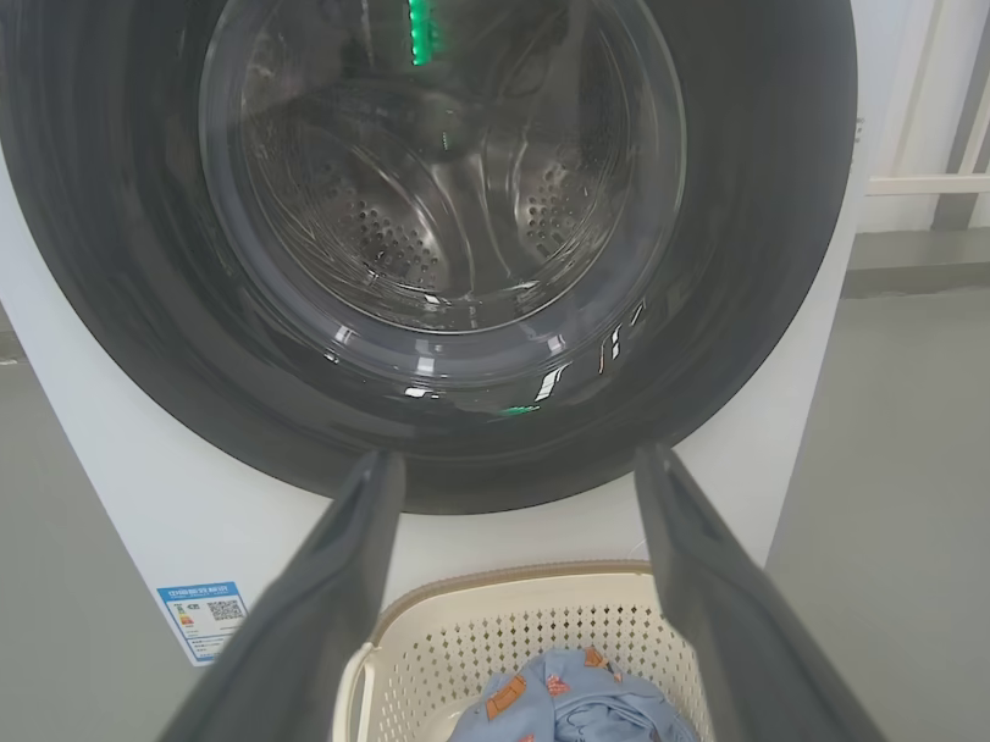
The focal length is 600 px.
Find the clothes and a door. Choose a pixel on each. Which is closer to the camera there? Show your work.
Clothes: at (565, 735), depth: about 40.4 cm
Door: at (122, 297), depth: about 33.9 cm
Depths: 33.9 < 40.4
Closer: door
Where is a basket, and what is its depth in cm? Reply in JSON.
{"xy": [488, 624], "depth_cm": 50.4}
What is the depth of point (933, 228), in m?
1.451
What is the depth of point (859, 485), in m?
0.756
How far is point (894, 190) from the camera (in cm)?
128.3
